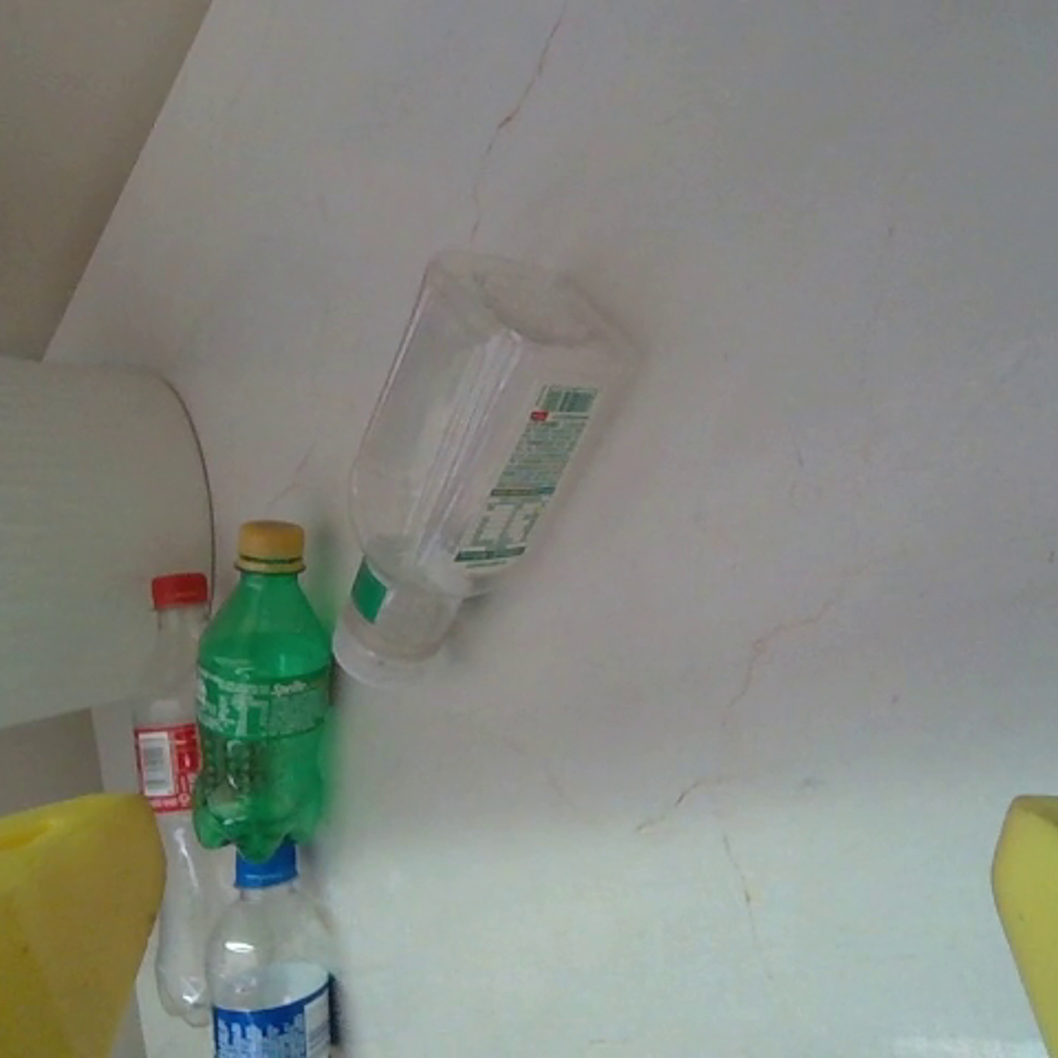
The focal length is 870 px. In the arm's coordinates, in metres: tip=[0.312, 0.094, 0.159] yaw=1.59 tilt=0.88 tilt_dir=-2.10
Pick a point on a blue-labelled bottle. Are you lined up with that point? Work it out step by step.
Blue-labelled bottle: at (267, 979)
Going straight down, the gripper lands at: (1042, 654)
Offset right in the picture ≈ -0.333 m
Offset up in the picture ≈ -0.208 m
Picture right, in the arm's axes = (cos(yaw), sin(yaw)) = (cos(1.59), sin(1.59)) = (-0.019, 1.000)
Picture up, in the arm's axes = (-sin(yaw), cos(yaw)) = (-1.000, -0.019)
Move = offset right · picture right + offset up · picture up = -0.333 · (-0.019, 1.000) + (-0.208) · (-1.000, -0.019) = (0.214, -0.329) m
Target = tip + move = (0.312, 0.094) + (0.214, -0.329) = (0.526, -0.235) m
Distance to move = √(0.214² + (-0.329)²) = 0.392 m
Lined up (within 0.02 m)? 0.392 ≥ 0.02, so no
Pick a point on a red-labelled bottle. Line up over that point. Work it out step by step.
Red-labelled bottle: at (166, 752)
Going straight down, the gripper lands at: (1042, 654)
Offset right in the picture ≈ -0.408 m
Offset up in the picture ≈ -0.107 m
Picture right, in the arm's axes = (cos(yaw), sin(yaw)) = (cos(1.59), sin(1.59)) = (-0.019, 1.000)
Picture up, in the arm's axes = (-sin(yaw), cos(yaw)) = (-1.000, -0.019)
Move = offset right · picture right + offset up · picture up = -0.408 · (-0.019, 1.000) + (-0.107) · (-1.000, -0.019) = (0.115, -0.406) m
Target = tip + move = (0.312, 0.094) + (0.115, -0.406) = (0.427, -0.312) m
Distance to move = √(0.115² + (-0.406)²) = 0.422 m
Lined up before the move (within 0.02 m)? 0.422 ≥ 0.02, so no
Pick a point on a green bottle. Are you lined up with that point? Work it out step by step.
Green bottle: at (265, 695)
Going straight down, the gripper lands at: (1042, 654)
Offset right in the picture ≈ -0.321 m
Offset up in the picture ≈ -0.063 m
Picture right, in the arm's axes = (cos(yaw), sin(yaw)) = (cos(1.59), sin(1.59)) = (-0.019, 1.000)
Picture up, in the arm's axes = (-sin(yaw), cos(yaw)) = (-1.000, -0.019)
Move = offset right · picture right + offset up · picture up = -0.321 · (-0.019, 1.000) + (-0.063) · (-1.000, -0.019) = (0.069, -0.320) m
Target = tip + move = (0.312, 0.094) + (0.069, -0.320) = (0.381, -0.226) m
Distance to move = √(0.069² + (-0.320)²) = 0.327 m
Lined up (within 0.02 m)? 0.327 ≥ 0.02, so no
